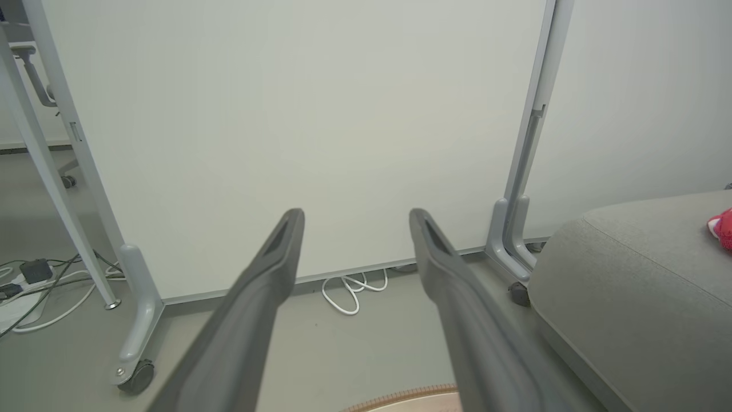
The camera's distance to the spot at (x=356, y=117) comes out to 61cm.
Of the spot at (x=158, y=26) and the spot at (x=444, y=128), nearest the camera position is the spot at (x=158, y=26).
Between the spot at (x=563, y=300) and the spot at (x=222, y=230), the one closer to the camera is the spot at (x=563, y=300).
The spot at (x=384, y=225) lies at roughly 74cm from the camera.
In camera coordinates, the spot at (x=345, y=250) has a depth of 75cm.
